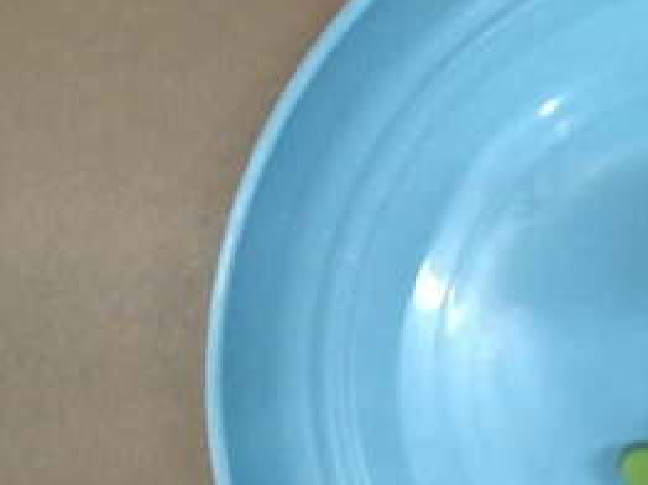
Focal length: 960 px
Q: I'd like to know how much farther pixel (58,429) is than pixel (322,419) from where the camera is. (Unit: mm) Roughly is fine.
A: 29
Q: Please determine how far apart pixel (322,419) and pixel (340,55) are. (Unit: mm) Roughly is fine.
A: 67
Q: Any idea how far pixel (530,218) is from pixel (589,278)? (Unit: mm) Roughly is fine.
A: 16
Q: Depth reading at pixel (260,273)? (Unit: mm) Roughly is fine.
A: 181
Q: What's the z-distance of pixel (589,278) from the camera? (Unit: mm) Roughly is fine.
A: 180
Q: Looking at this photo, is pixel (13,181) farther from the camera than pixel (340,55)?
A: Yes.
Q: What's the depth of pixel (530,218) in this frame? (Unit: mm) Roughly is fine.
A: 183
